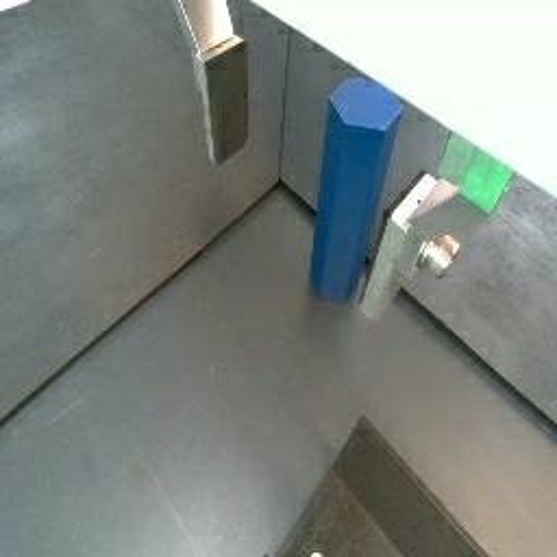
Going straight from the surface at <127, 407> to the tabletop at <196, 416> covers 2.4 inches.
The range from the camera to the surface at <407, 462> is 10.6 inches.
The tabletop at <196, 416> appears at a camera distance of 11.2 inches.
